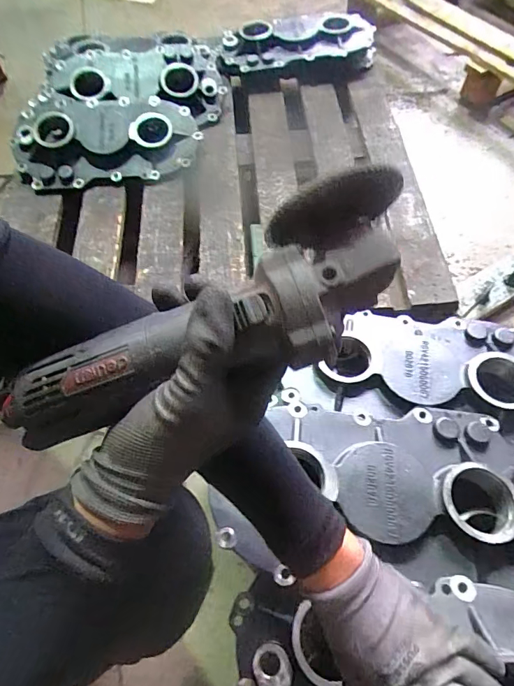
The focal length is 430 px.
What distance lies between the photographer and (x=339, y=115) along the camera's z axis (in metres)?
1.13

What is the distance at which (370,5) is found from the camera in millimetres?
1391

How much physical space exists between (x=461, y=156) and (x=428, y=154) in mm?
96

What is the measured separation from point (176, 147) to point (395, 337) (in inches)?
25.73

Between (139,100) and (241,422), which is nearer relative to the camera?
(241,422)

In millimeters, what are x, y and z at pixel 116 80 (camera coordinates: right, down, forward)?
(-312, -581, 959)

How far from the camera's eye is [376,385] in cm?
61.1

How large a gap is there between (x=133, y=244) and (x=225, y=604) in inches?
26.31

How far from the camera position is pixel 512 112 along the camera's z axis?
1288mm

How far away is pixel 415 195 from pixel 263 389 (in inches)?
31.30

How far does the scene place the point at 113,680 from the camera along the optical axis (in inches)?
24.72

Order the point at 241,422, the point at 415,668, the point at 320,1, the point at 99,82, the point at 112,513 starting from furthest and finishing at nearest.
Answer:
the point at 320,1, the point at 99,82, the point at 415,668, the point at 241,422, the point at 112,513

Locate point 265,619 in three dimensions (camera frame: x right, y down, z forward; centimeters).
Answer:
(0.9, 31.0, 48.5)

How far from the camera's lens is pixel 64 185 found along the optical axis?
0.90 metres

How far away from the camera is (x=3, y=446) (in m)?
0.78

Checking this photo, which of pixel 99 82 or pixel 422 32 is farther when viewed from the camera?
pixel 422 32

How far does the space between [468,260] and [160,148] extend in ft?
2.45

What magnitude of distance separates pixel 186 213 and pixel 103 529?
74.7 centimetres

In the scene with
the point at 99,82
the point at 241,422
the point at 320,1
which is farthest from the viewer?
the point at 320,1

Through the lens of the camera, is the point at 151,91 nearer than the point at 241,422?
No

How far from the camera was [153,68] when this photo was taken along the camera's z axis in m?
1.00

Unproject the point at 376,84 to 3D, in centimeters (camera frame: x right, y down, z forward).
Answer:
(31.8, -69.0, 115.7)

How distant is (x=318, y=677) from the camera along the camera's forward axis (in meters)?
0.43
